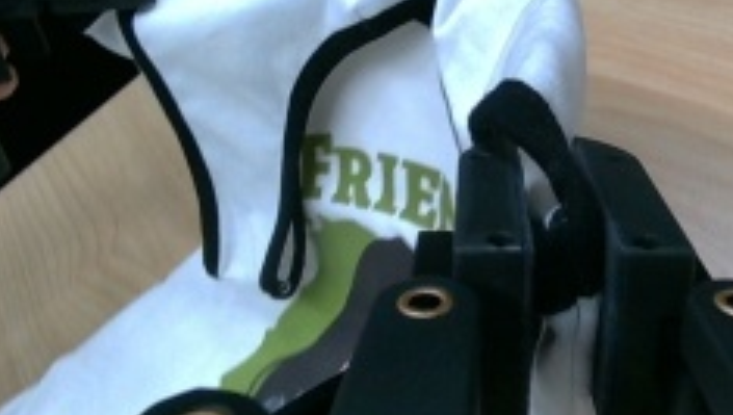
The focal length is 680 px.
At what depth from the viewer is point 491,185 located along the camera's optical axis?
0.09 m

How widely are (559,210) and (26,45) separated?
0.30 m

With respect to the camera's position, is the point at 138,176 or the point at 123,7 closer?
the point at 123,7

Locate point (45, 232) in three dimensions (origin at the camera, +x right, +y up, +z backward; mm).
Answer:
(-216, -15, -508)

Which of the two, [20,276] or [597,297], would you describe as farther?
[20,276]

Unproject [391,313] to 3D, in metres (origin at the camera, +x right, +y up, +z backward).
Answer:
(0.003, -0.011, -0.071)

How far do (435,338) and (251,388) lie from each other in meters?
0.25

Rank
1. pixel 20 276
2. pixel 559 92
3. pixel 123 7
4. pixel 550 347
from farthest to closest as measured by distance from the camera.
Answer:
pixel 20 276, pixel 123 7, pixel 559 92, pixel 550 347

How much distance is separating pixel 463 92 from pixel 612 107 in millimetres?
165

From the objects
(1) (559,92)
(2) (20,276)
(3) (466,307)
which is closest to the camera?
(3) (466,307)

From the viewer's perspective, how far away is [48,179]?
1.845 feet

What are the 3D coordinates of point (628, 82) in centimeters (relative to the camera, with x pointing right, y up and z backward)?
(12.4, 5.9, -30.3)

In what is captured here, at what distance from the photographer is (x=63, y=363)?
0.39 meters

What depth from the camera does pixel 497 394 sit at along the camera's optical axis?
7.9cm

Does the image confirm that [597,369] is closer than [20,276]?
Yes

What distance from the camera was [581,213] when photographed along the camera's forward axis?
8.6 cm

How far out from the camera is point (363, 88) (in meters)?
0.22

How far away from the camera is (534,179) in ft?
0.33

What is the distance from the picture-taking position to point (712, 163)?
252 millimetres

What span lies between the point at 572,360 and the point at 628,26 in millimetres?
284

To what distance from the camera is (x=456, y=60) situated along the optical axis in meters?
0.17

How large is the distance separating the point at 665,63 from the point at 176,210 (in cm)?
29.7

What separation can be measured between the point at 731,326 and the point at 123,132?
1.764 ft
